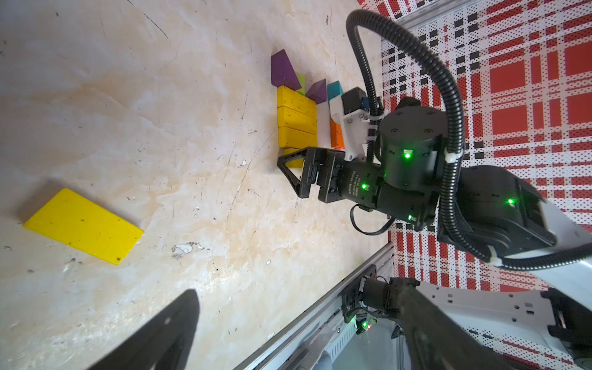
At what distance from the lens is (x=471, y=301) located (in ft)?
1.212

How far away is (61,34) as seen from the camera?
0.156 meters

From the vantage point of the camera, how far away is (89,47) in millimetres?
167

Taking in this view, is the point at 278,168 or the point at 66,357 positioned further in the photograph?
the point at 278,168

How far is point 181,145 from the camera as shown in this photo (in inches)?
8.60

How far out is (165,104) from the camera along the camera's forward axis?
208mm

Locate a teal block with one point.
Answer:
[335, 90]

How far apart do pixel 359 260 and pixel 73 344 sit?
1.721ft

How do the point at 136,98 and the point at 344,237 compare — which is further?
the point at 344,237

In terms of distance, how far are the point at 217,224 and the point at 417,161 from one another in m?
0.220

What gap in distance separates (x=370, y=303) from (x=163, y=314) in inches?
20.36

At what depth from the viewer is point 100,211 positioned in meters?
0.161

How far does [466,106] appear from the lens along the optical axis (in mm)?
642

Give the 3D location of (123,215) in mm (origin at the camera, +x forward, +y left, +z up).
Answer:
(182, 153, -27)

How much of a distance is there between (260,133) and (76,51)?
7.30 inches

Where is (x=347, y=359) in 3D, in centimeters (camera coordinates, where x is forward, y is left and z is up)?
(47.9, -11.0, -38.0)

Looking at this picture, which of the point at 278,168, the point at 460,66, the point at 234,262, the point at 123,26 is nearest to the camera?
the point at 123,26

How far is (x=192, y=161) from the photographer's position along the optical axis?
0.227 meters
